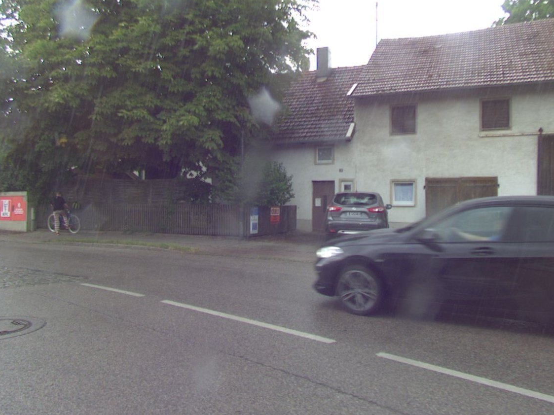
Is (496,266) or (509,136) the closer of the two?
(496,266)

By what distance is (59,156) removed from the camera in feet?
54.4

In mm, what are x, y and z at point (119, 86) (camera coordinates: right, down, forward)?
(-5159, -3841, 15912)

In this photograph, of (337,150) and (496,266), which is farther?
(337,150)

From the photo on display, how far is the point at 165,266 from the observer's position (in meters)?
10.5

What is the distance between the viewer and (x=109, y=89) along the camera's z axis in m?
14.9

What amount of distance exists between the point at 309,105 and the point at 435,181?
6.78 m

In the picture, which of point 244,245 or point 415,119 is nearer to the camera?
point 244,245

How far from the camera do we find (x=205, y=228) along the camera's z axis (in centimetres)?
1633

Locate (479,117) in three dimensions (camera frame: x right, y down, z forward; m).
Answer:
(7.11, -3.08, 17.33)

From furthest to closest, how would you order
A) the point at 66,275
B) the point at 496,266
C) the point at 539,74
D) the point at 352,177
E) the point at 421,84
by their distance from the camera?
the point at 352,177
the point at 421,84
the point at 539,74
the point at 66,275
the point at 496,266

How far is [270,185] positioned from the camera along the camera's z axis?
1603cm

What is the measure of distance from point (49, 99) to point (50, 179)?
5.68 m

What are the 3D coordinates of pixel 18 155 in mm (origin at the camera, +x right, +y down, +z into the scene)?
(-9406, -1823, 17627)

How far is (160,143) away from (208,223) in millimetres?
3381

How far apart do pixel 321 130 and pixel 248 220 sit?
226 inches

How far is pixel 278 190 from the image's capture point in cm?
1584

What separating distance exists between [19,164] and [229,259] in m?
11.6

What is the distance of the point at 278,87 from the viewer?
1592cm

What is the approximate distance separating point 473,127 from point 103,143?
12555mm

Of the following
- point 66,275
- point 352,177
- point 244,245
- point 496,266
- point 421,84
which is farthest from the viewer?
point 352,177

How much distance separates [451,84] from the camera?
1705cm

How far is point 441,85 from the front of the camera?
56.4 ft
